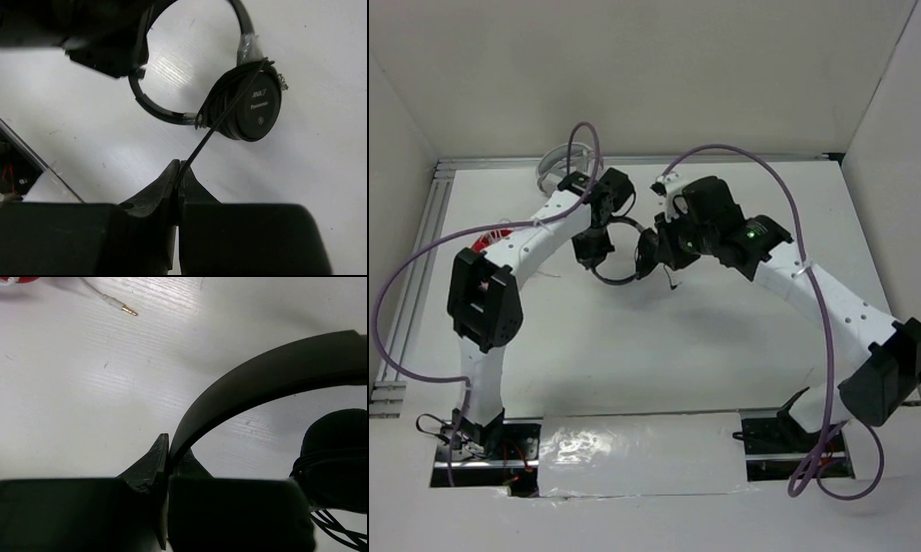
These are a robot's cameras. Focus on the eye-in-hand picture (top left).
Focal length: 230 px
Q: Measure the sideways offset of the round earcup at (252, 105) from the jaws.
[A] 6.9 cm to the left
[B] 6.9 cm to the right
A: B
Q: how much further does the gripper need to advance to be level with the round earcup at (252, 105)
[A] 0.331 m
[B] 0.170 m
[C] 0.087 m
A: C
